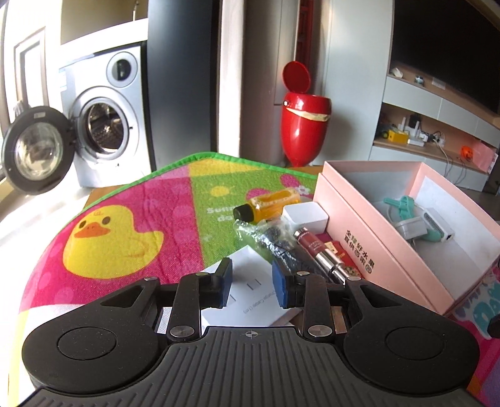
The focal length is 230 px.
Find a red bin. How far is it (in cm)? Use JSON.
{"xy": [305, 122], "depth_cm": 103.8}
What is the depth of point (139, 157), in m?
1.145
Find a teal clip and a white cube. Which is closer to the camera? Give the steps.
Teal clip: at (403, 205), depth ≈ 27.0 cm
White cube: at (306, 216), depth ≈ 24.1 cm
Depths: 24.1 < 27.0
Closer to the camera: white cube
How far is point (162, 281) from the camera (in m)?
0.186
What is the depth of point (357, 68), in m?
1.213
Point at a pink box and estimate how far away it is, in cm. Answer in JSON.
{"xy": [359, 225], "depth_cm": 19.3}
